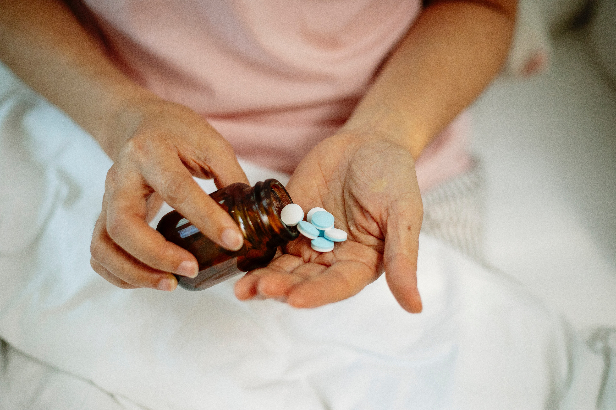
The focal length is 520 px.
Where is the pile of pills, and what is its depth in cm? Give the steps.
Pixel: (314, 226)
Opposite edges: (283, 208), (342, 241)
Apparent size = sqrt((342 - 283)^2 + (241 - 208)^2) = 68 px
Actual size ≈ 4.0 cm
Depth = focal length * actual size / apparent size = 520 * 4.0 / 68 = 30.6 cm
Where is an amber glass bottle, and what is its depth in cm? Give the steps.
Pixel: (251, 225)
Opposite edges: (176, 275), (291, 200)
Apparent size = sqrt((291 - 176)^2 + (275 - 200)^2) = 137 px
Actual size ≈ 7.6 cm
Depth = focal length * actual size / apparent size = 520 * 7.6 / 137 = 28.8 cm
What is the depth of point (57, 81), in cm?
38.1
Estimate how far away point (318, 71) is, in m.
0.42
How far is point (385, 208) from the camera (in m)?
0.30
